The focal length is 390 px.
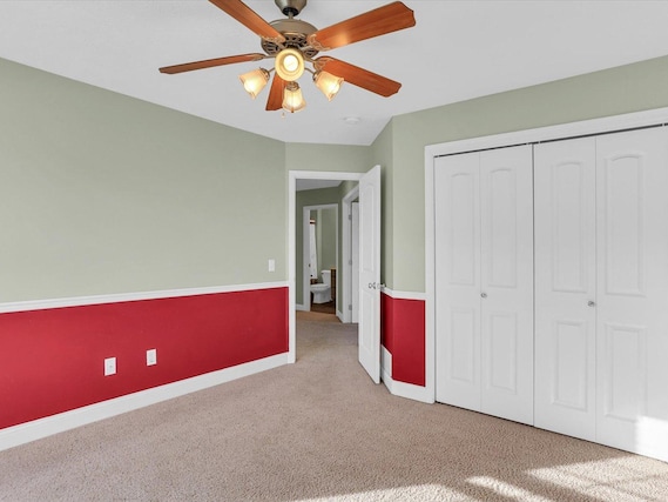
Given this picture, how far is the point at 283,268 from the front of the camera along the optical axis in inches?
167

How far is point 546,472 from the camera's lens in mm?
2196

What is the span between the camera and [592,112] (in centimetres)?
250

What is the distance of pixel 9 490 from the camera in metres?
2.11

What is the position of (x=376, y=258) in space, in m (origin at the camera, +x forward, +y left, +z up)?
(3.63, -0.40, -0.07)

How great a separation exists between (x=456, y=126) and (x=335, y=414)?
242cm

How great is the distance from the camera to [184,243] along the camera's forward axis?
3.47 m

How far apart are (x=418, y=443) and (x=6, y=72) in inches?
139

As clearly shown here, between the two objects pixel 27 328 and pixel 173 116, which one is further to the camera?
pixel 173 116

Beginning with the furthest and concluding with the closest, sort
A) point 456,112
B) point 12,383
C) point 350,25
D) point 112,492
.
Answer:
point 456,112 > point 12,383 > point 112,492 > point 350,25

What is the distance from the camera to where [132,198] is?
313 centimetres

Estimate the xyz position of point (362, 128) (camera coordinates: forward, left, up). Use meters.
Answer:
(3.71, -0.27, 1.16)

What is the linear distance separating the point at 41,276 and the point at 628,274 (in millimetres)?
3808

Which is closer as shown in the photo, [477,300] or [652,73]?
[652,73]

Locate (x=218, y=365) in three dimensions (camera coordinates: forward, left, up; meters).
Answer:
(3.69, 1.07, -1.06)

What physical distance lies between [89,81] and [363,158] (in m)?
2.54

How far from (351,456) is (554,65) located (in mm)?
2746

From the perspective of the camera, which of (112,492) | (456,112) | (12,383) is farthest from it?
(456,112)

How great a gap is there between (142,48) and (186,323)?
7.05 feet

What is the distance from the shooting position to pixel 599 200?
247 centimetres

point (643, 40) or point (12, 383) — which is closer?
point (643, 40)

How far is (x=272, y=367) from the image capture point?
4.11m

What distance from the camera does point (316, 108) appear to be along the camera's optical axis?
3.20 m
